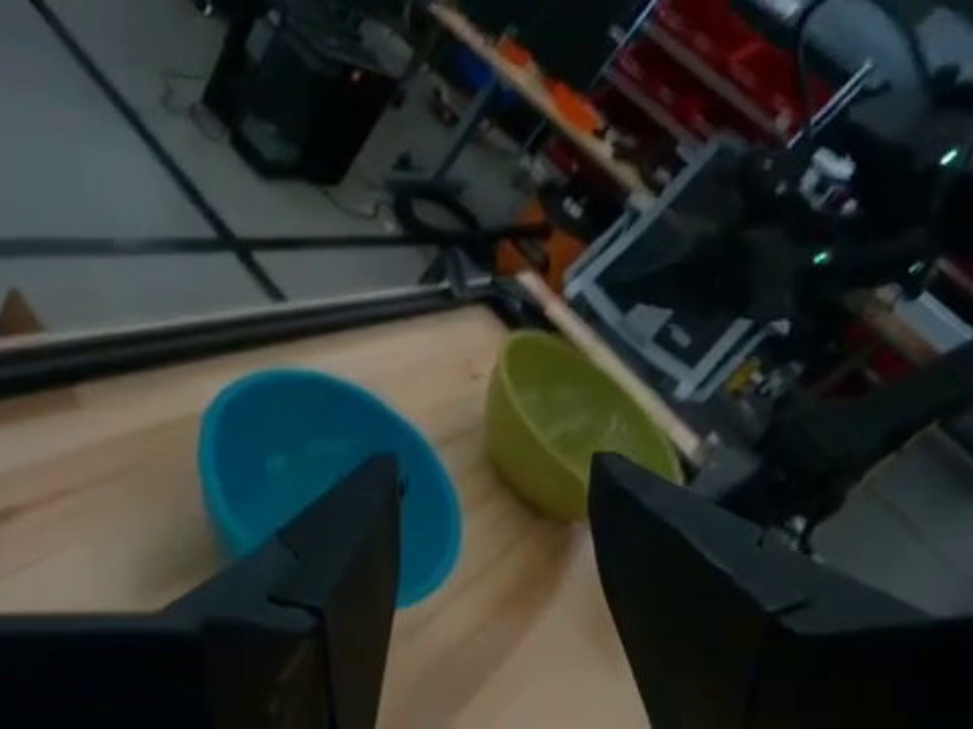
how far do the fingers have to go forward to get to the blue bowl at (296, 424)
(in metres) Tell me briefly. Answer: Approx. 0.262 m.
what's the side-to-side gap from the fingers to the blue bowl at (296, 424)
(in metres) Tell me briefly. Answer: 0.098 m to the left, approximately.
